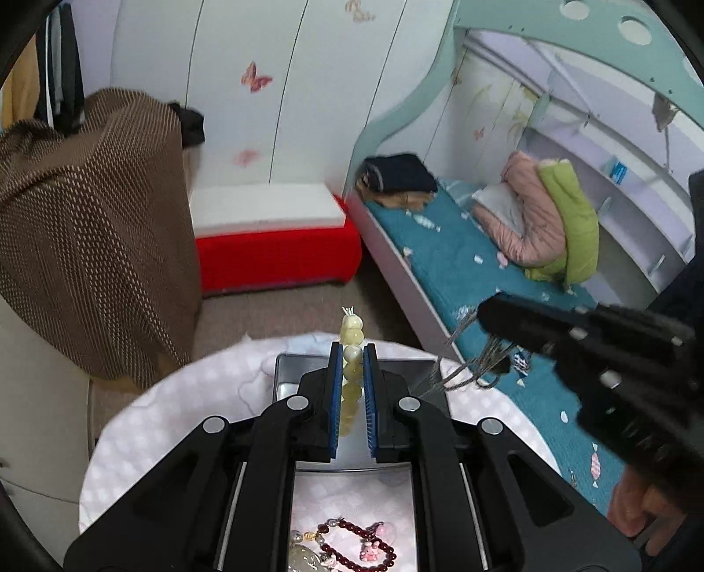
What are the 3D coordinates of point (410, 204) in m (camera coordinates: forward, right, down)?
(1.137, 0.255, -0.347)

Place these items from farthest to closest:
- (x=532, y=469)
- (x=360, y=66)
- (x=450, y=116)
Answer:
1. (x=450, y=116)
2. (x=360, y=66)
3. (x=532, y=469)

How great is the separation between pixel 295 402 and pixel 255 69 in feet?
3.75

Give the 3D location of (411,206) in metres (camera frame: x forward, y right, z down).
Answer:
(1.149, 0.260, -0.340)

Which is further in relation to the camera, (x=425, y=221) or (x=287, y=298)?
(x=287, y=298)

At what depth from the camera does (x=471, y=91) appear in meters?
1.07

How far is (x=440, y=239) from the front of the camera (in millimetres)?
1057

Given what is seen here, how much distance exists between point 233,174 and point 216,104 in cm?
34.2

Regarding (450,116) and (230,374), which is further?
(450,116)

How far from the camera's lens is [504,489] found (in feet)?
0.13

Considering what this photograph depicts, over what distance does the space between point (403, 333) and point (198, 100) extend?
1.35 metres

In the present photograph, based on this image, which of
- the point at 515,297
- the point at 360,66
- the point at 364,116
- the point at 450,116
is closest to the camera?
the point at 515,297

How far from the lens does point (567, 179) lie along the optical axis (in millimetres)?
895

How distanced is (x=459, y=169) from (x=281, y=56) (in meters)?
1.17

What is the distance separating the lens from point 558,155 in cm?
114.5

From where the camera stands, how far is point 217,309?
3.496 ft

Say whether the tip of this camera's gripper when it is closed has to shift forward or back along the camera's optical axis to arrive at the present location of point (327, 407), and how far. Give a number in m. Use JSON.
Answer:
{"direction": "back", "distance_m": 0.048}

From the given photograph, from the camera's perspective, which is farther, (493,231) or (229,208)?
(493,231)

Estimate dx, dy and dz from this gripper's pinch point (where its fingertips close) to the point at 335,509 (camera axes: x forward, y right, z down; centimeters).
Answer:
(4.7, -1.5, 16.6)

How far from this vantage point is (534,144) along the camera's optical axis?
4.336 feet

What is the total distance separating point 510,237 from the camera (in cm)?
109.1

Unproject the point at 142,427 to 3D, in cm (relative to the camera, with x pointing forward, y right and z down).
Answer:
(17.5, -20.4, 14.0)

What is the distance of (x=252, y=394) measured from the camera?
238 mm

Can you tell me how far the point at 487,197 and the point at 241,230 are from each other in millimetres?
1137

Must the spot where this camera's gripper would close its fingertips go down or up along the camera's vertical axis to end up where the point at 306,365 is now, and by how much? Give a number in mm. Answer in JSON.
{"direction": "down", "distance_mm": 31}

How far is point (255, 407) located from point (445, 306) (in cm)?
68.7

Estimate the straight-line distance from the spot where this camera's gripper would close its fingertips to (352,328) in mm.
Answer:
17
